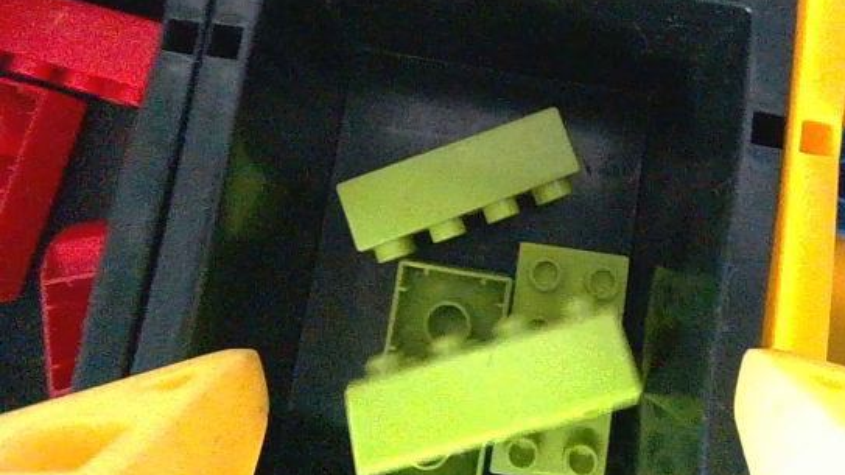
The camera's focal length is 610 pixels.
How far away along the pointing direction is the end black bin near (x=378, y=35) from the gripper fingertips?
Looks like 4.5 inches.
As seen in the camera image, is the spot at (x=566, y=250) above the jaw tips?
Yes.
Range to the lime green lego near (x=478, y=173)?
Its depth is about 6.5 inches.
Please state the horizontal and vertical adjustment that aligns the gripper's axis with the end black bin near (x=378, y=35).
Move 1.4 inches left and 0.9 inches up.
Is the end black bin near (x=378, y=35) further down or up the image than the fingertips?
The end black bin near (x=378, y=35) is further up in the image.
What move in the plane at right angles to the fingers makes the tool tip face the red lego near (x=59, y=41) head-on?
About 4.8 inches left and 1.0 inches up.
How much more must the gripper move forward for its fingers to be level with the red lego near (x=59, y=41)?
3.8 inches in the pointing direction.
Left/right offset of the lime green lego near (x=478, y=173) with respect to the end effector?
0.2 inches left, more or less.
